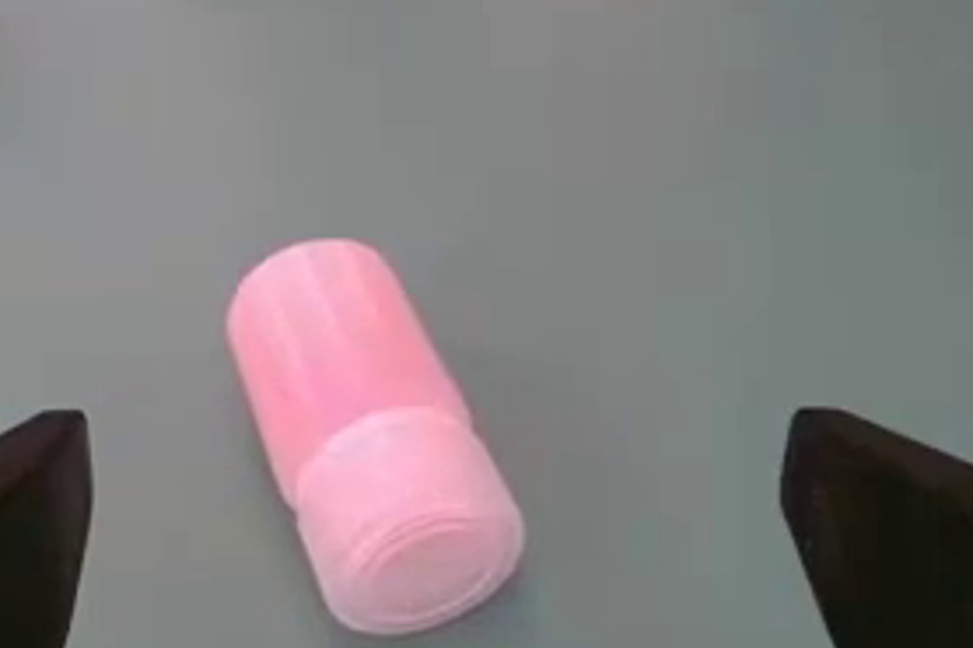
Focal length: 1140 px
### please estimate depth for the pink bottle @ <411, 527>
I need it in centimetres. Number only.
16.3

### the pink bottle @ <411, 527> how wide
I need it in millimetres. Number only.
32

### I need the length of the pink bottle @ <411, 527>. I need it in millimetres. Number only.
68

